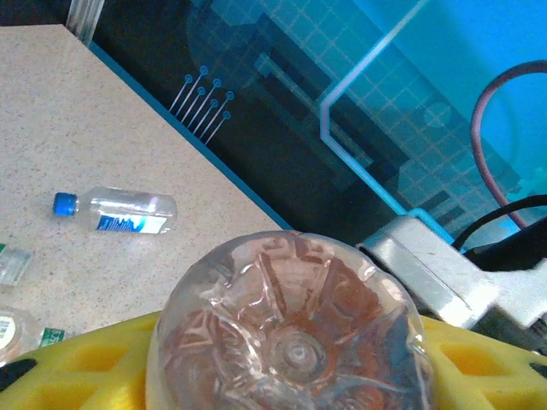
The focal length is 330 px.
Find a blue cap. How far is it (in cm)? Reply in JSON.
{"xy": [64, 204], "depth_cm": 43.6}
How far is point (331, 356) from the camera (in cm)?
6.4
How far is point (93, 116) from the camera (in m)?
0.600
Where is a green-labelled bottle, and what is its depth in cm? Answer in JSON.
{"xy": [21, 328], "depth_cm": 31.9}
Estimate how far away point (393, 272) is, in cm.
11.3
